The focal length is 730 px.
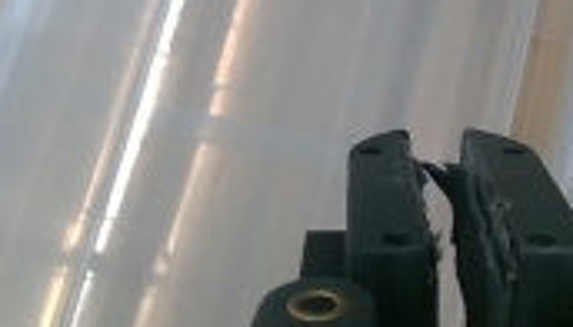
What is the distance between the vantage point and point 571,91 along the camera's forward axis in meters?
0.198

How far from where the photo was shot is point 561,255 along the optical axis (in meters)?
0.079

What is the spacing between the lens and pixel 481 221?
97 mm

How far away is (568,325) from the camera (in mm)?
79

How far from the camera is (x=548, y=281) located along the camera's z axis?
7.9 cm

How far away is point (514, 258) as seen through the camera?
8.0 cm

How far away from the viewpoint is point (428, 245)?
0.279 ft
